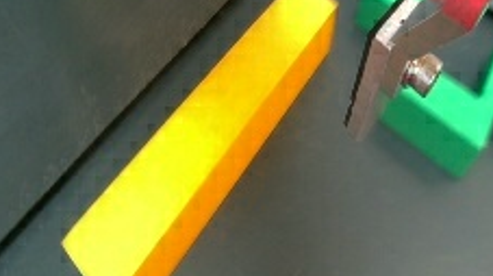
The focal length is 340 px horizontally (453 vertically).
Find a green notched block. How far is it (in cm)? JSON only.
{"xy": [452, 124], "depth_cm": 20.6}
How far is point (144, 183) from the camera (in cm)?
17.8
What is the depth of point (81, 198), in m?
0.211
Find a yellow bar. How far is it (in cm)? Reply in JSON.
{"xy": [129, 242], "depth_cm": 16.3}
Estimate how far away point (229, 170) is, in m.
0.202
